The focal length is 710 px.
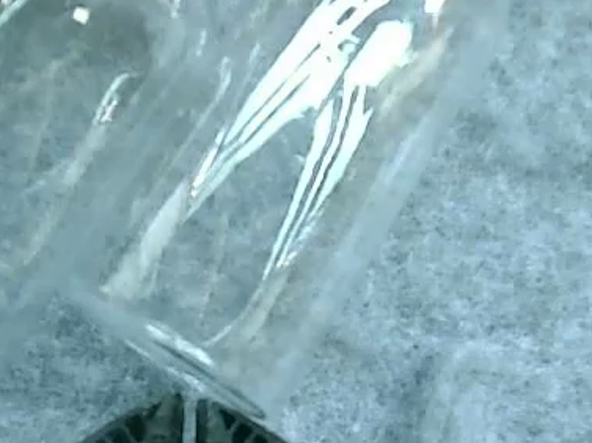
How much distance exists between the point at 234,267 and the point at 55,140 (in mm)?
43

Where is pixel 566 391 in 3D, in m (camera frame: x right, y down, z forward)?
(0.053, 0.034, 0.143)

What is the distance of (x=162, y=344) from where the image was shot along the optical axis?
132 millimetres

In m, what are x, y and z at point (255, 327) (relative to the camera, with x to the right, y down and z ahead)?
(-0.008, 0.020, 0.136)

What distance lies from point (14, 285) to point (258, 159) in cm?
5.3

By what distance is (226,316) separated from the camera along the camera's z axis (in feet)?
0.44

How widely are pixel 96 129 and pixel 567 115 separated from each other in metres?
0.10

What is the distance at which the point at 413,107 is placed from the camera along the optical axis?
0.496ft

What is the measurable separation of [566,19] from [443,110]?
0.114ft

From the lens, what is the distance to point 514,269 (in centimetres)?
14.7

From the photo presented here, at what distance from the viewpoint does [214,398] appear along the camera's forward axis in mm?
132

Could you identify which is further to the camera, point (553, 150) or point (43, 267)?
point (553, 150)

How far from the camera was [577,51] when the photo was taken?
16.0 cm

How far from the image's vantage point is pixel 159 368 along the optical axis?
0.13m

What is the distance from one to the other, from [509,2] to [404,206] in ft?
0.17

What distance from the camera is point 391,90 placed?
0.15 m

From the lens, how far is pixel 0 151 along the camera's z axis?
13.5 cm

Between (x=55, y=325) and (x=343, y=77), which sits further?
(x=343, y=77)

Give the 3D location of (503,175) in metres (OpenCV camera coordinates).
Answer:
(0.042, -0.009, 0.151)

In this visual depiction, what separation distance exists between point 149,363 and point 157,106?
0.167 feet
